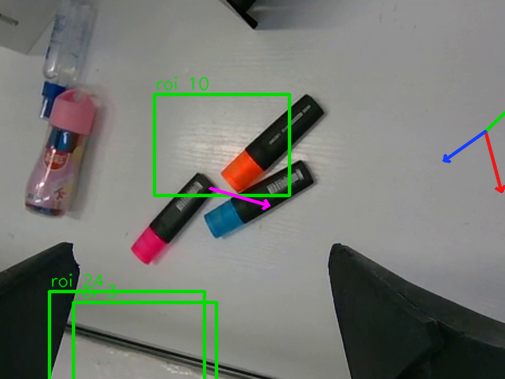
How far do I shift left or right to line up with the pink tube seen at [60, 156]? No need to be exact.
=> Relative to the jaws, the side-to-side position of the pink tube seen at [60, 156] is 16 centimetres to the left.
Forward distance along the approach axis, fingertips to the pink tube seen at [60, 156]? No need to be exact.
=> Measured along the approach axis, the fingertips are short of the pink tube seen at [60, 156] by 24 centimetres.
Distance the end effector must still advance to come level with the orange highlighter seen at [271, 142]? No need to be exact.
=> Ignoring sideways offset, the orange highlighter seen at [271, 142] is ahead of the fingertips along the tool axis by 20 centimetres.
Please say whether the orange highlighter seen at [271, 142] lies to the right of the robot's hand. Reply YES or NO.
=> YES
